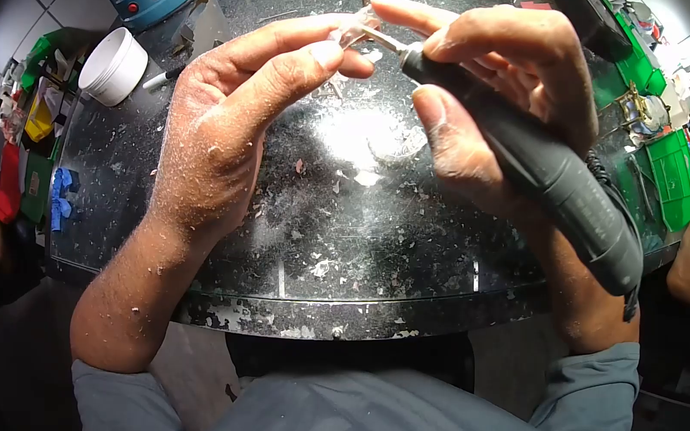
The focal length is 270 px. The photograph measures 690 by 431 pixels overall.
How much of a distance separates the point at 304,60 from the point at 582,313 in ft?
0.862

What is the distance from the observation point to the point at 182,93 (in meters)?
0.094

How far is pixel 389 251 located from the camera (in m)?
0.201

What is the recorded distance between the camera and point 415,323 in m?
0.195

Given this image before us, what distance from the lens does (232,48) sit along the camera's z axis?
0.313ft

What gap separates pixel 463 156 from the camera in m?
0.079

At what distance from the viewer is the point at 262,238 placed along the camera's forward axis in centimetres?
20.1

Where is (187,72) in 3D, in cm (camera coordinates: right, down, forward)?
(-7.5, -6.6, 9.5)

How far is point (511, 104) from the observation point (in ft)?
0.238

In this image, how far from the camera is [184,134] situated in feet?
0.302

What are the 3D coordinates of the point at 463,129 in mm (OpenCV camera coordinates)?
(39, -29, 78)

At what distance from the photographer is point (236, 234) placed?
0.656ft

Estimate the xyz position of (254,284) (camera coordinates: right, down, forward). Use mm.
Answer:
(-72, 55, 197)
